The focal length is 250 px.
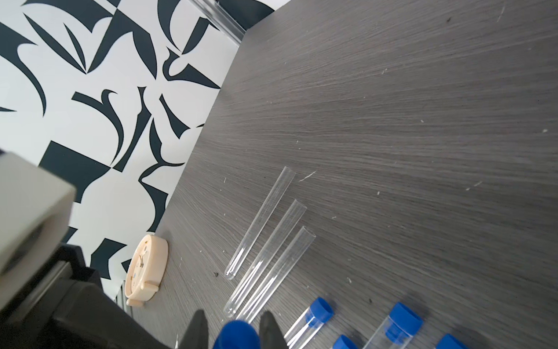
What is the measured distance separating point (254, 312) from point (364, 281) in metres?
0.129

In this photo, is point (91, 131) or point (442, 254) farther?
point (91, 131)

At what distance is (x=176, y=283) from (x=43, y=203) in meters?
0.414

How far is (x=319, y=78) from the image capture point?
0.352 meters

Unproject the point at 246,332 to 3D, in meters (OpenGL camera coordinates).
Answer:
(-0.012, -0.050, -0.081)

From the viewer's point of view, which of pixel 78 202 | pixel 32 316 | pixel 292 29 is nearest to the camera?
pixel 32 316

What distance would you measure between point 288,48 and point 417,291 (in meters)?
0.412

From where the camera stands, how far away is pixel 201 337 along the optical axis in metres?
0.073

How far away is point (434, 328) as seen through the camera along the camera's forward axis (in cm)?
16.1

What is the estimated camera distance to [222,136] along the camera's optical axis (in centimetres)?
53.8

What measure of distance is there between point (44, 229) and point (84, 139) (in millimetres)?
620

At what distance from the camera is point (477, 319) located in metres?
0.151

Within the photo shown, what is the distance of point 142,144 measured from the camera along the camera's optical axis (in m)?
0.605

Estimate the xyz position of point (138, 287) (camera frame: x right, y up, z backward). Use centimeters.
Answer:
(-27.9, -20.8, -44.3)

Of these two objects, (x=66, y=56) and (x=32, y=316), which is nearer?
(x=32, y=316)

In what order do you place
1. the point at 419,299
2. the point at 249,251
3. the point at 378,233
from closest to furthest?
the point at 419,299, the point at 378,233, the point at 249,251

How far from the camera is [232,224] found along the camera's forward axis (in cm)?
36.7

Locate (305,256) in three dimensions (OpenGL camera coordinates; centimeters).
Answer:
(2.4, -7.6, -24.8)

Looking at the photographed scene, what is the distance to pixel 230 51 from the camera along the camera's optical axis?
2.335 ft

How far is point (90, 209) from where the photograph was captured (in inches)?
21.65

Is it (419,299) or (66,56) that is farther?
(66,56)

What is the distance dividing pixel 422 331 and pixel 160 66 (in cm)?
69.4

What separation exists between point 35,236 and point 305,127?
30.0 cm
